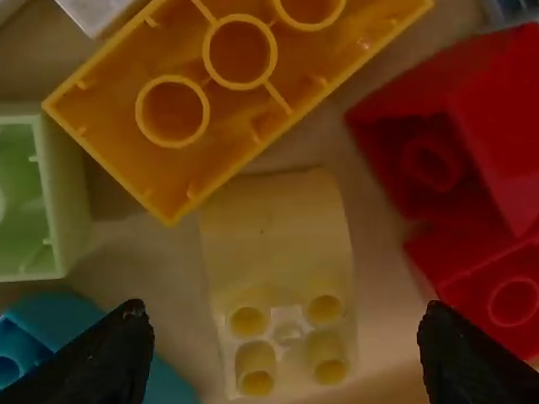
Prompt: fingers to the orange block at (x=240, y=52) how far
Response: 0.058 meters.

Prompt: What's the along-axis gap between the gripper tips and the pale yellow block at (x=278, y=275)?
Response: 0.006 meters.

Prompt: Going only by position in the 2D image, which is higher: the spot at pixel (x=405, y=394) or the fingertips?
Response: The fingertips.

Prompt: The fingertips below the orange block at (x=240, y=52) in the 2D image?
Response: Yes.

